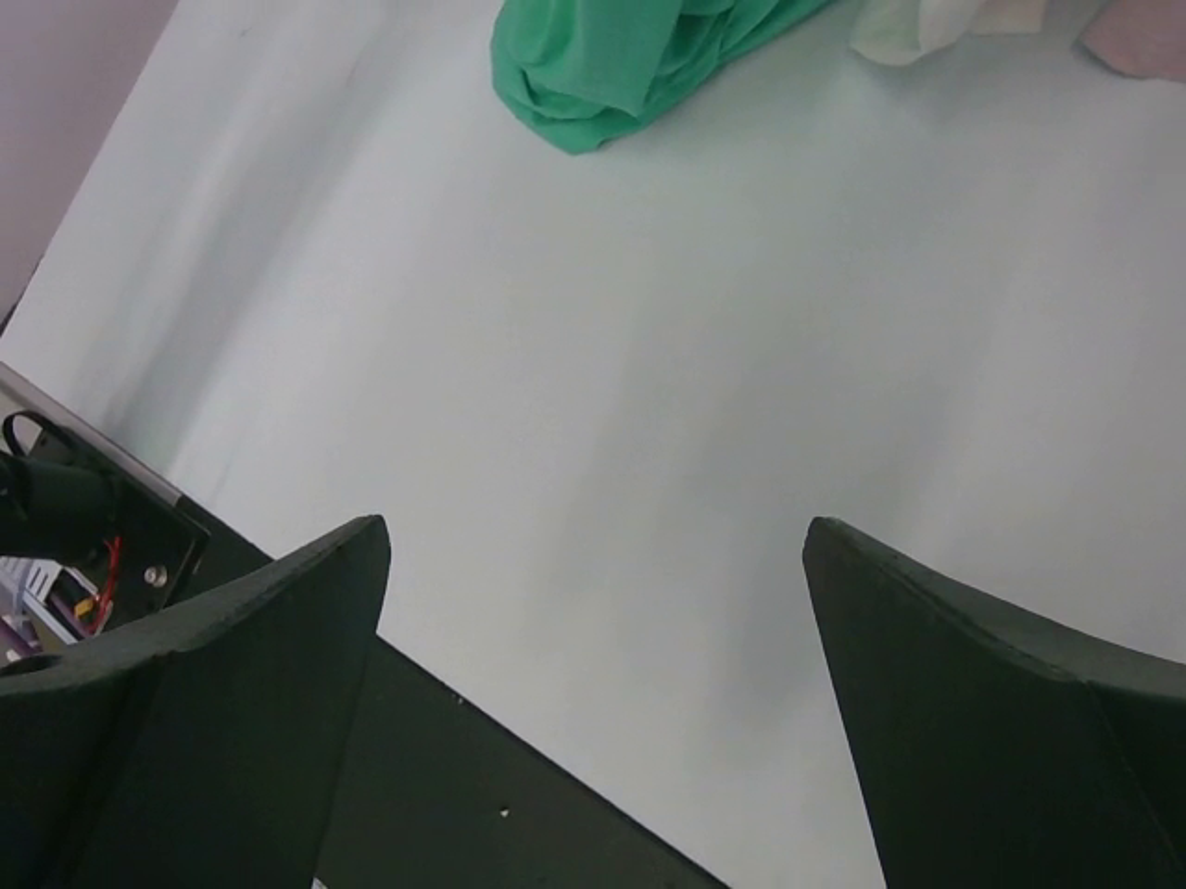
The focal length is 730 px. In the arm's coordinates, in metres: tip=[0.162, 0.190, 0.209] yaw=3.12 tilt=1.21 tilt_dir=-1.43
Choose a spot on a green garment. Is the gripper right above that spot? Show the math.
Green garment: pixel (586, 69)
Spot straight below the gripper: (777, 599)
Error right in the image ≈ -0.048 m
Error up in the image ≈ 0.221 m
Image right, in the arm's axes = (cos(yaw), sin(yaw)) = (cos(3.12), sin(3.12)) = (-1.000, 0.022)
Image up, in the arm's axes = (-sin(yaw), cos(yaw)) = (-0.022, -1.000)
Move = error right × image right + error up × image up = -0.048 × (-1.000, 0.022) + 0.221 × (-0.022, -1.000) = (0.043, -0.222) m
Goal = tip + move = (0.162, 0.190) + (0.043, -0.222) = (0.205, -0.032) m
Distance to move = √(0.043² + (-0.222)²) = 0.226 m
Lined up (within 0.02 m)? 0.226 ≥ 0.02, so no
